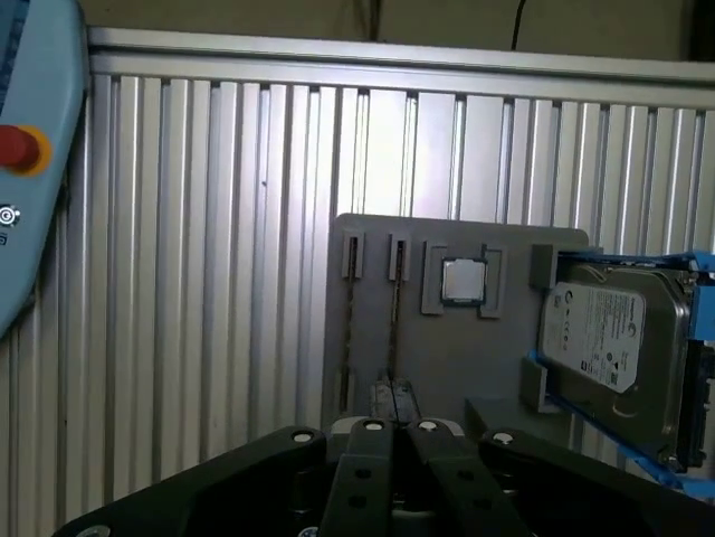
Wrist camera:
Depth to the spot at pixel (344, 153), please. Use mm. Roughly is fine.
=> 356 mm
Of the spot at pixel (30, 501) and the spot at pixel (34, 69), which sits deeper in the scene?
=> The spot at pixel (30, 501)
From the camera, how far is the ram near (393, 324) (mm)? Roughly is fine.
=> 353 mm
